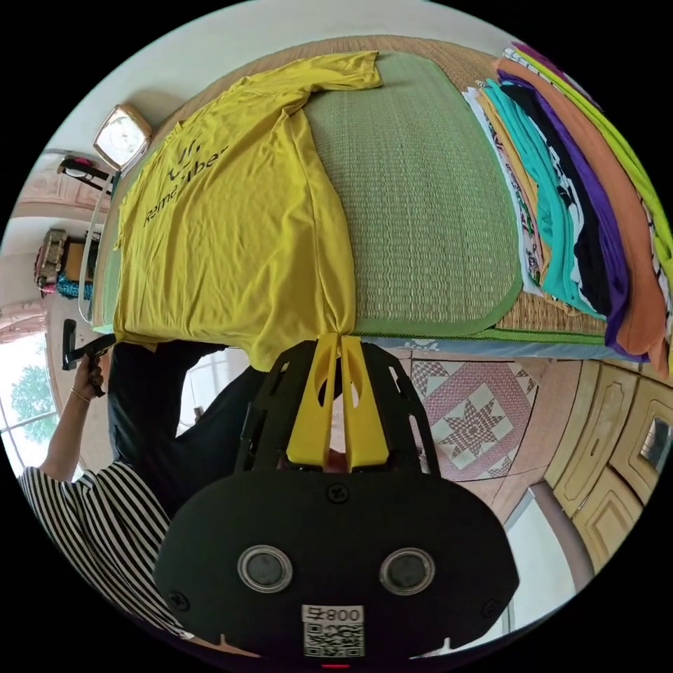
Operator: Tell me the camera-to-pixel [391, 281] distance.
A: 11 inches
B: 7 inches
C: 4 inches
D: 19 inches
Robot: B: 7 inches
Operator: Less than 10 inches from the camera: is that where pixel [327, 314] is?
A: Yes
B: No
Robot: A: Yes
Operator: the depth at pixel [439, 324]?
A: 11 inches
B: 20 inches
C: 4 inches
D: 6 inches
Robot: D: 6 inches
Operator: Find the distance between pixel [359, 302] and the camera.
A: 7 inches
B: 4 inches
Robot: A: 7 inches
